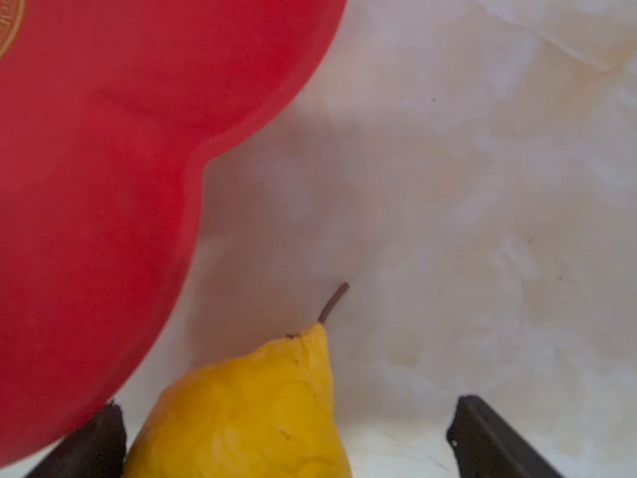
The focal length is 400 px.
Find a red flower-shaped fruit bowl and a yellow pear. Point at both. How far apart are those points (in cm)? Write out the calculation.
Red flower-shaped fruit bowl: pixel (17, 29), depth: about 13.1 cm
Yellow pear: pixel (237, 472), depth: about 7.6 cm
Difference across the image: about 12.6 cm
Depth difference = 13.1 - 7.6 = 5.5 cm
Distance = sqrt(difference across the image^2 + depth difference^2) = sqrt(12.6^2 + 5.5^2) = 13.7 cm
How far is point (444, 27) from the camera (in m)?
0.142
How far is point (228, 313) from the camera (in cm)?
12.8
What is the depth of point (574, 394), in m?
0.131
